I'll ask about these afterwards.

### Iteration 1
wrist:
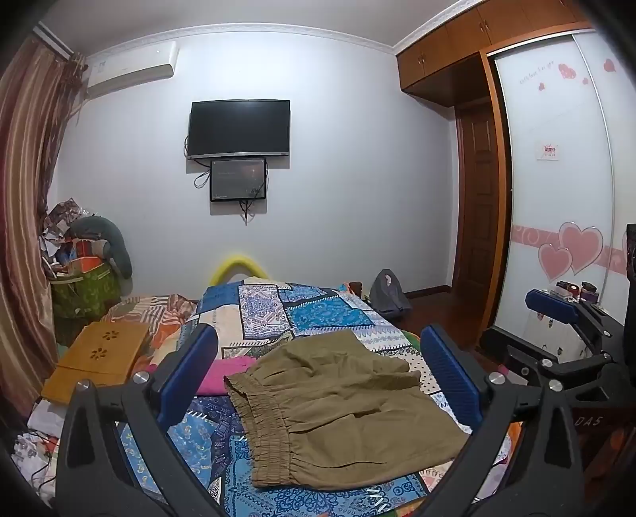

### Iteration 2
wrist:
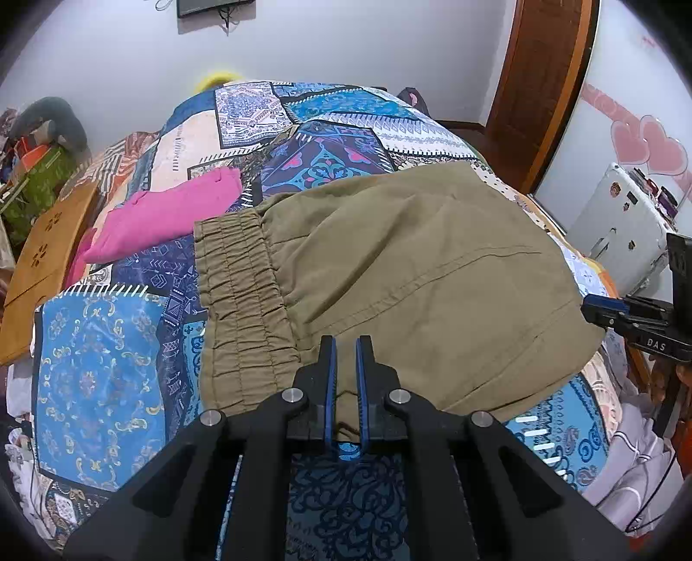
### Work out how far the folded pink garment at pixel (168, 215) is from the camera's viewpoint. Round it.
Maybe 1 foot.

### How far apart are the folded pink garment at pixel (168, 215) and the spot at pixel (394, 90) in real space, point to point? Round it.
Close to 6 feet.

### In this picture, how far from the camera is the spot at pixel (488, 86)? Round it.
About 5 feet from the camera.

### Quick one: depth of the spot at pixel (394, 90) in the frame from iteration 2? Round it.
Depth: 5 feet.

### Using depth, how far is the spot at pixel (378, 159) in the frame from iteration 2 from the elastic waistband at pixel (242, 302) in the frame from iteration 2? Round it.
About 1 foot, straight-line.

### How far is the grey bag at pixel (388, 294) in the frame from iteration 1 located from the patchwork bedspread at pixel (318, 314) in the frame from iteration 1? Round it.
Roughly 4 feet.

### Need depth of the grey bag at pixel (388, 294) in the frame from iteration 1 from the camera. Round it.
The depth is 6 feet.

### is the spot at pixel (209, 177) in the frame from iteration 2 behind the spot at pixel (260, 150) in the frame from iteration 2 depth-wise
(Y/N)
N

